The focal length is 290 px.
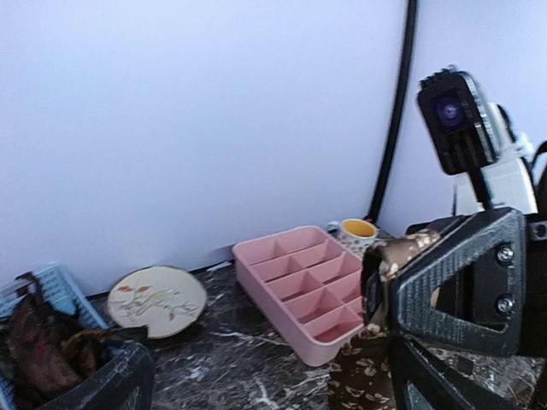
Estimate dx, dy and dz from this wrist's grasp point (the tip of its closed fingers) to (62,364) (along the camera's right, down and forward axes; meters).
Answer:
(-0.280, 0.162, 0.200)

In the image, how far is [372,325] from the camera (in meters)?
0.08

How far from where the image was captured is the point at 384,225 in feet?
3.28

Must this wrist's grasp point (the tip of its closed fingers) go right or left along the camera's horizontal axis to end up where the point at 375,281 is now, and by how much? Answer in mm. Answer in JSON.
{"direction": "right", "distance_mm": 28}

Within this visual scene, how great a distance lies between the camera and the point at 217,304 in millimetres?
569

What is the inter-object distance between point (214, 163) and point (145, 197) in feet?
0.52

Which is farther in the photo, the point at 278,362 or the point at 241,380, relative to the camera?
the point at 278,362

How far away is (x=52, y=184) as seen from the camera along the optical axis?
42.9 centimetres

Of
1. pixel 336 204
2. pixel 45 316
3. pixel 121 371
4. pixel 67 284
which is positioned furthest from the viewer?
pixel 336 204

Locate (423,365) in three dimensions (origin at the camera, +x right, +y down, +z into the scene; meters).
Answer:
(0.046, 0.047, 0.069)

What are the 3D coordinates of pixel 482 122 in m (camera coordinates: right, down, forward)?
(0.101, -0.039, 0.108)

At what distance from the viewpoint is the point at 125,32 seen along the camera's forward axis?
15.56 inches

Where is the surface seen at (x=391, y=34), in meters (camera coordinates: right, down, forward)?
(0.376, -0.514, 0.719)

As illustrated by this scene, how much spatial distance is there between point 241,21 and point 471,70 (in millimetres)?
627

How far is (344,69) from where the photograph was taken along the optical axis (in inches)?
26.89

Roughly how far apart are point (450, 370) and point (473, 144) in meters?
0.10

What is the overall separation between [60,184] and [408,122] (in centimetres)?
94.7

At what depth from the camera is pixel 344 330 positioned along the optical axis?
1.661 ft

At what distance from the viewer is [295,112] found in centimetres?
65.9

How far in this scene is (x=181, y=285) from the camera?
0.58 metres

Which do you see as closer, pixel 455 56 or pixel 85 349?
pixel 85 349

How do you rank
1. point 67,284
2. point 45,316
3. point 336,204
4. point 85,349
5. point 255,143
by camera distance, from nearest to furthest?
point 85,349 → point 45,316 → point 67,284 → point 255,143 → point 336,204

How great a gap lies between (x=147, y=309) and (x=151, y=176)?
0.26 meters

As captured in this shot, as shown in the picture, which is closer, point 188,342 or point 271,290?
point 188,342

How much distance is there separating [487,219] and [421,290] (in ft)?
0.16

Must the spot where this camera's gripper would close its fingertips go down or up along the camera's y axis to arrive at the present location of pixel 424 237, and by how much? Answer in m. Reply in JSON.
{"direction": "up", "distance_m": 0.044}

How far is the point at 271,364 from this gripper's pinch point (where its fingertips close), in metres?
0.42
